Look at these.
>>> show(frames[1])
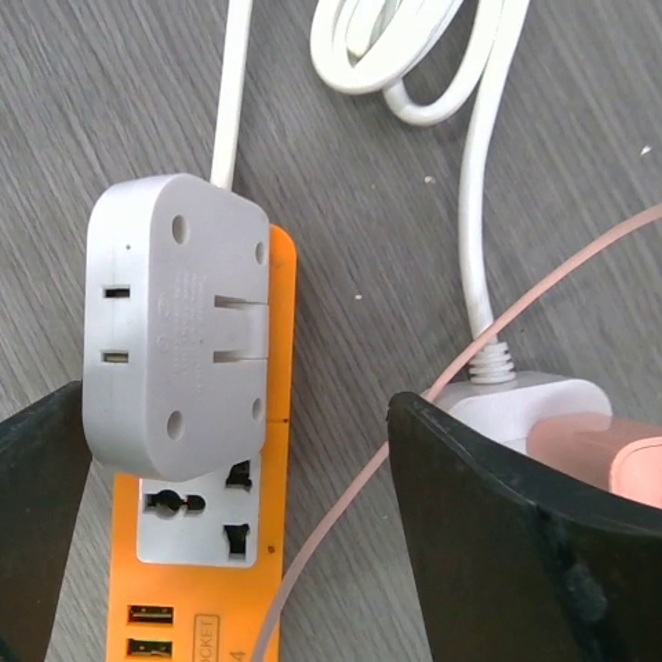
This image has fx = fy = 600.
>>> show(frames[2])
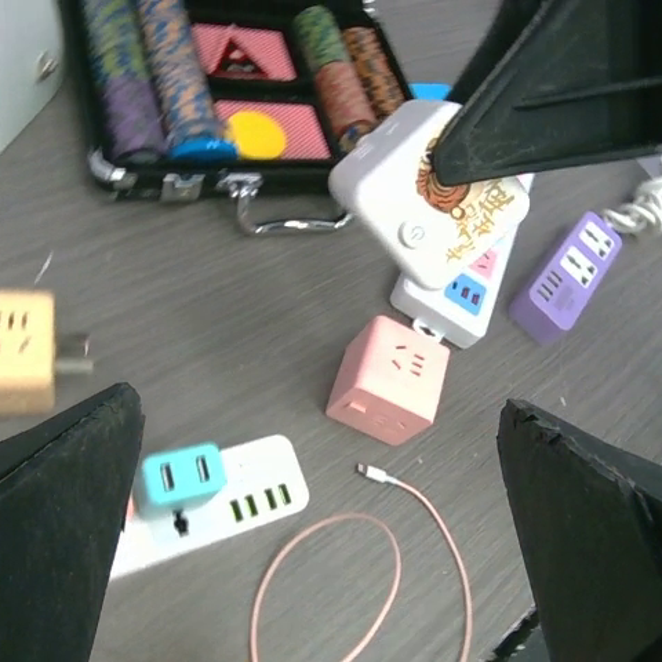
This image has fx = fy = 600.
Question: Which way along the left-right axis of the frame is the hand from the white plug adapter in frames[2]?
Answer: left

